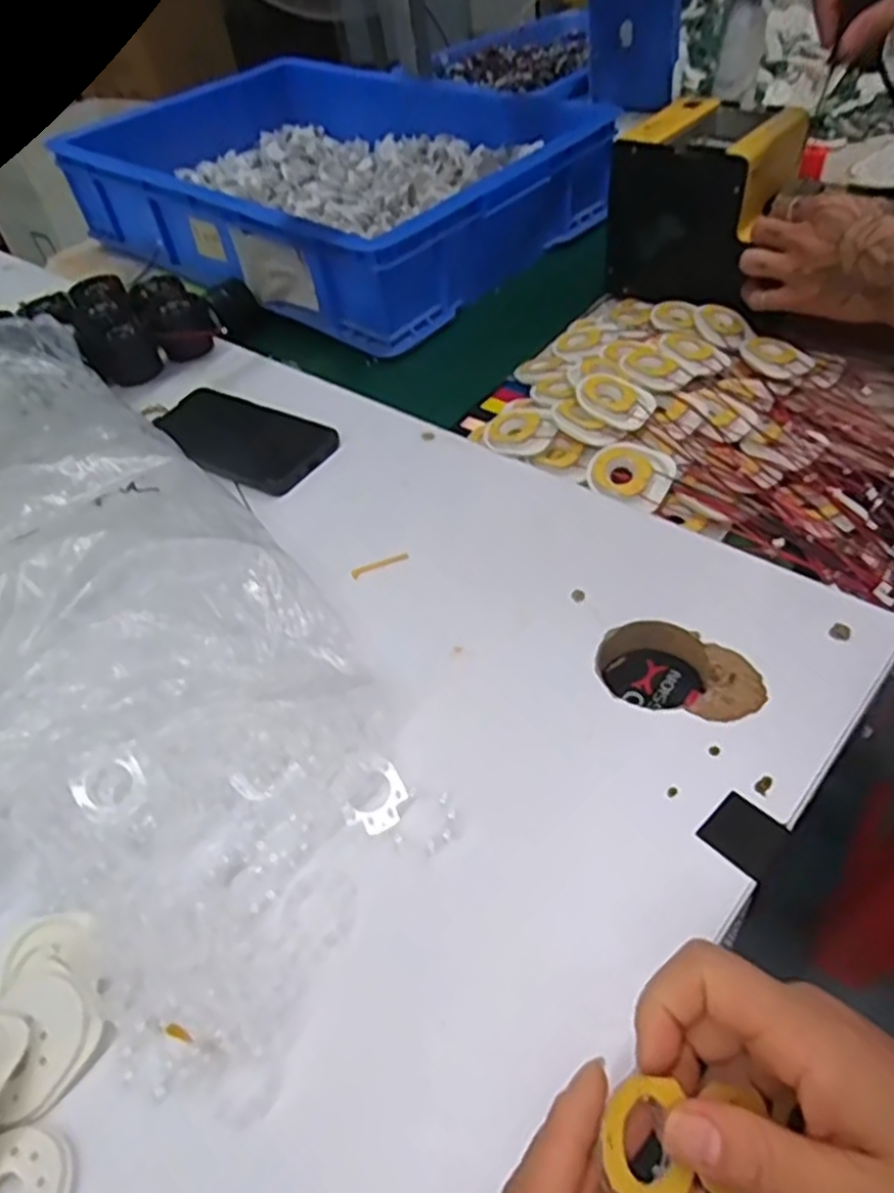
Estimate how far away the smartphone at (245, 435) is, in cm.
61.1
